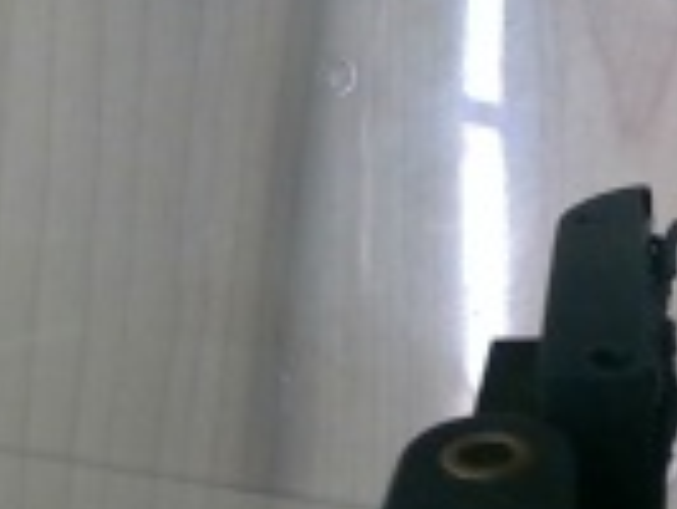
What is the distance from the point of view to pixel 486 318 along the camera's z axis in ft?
0.614

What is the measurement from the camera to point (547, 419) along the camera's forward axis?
0.256ft

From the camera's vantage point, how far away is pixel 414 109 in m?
0.189

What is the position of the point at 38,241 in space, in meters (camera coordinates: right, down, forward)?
(-0.051, -0.003, 0.215)

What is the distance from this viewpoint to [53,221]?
214 millimetres

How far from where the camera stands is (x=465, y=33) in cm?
18.5

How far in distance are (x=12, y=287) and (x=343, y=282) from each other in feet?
0.201

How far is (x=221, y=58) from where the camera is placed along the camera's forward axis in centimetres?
20.0

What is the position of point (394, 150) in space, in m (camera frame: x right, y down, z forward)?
(0.010, -0.018, 0.190)

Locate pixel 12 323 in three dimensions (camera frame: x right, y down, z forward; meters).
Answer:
(-0.056, 0.012, 0.218)

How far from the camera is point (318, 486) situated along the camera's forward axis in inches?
7.87

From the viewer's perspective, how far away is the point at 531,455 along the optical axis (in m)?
0.073

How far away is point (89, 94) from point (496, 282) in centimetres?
7.9

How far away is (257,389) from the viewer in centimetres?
20.2
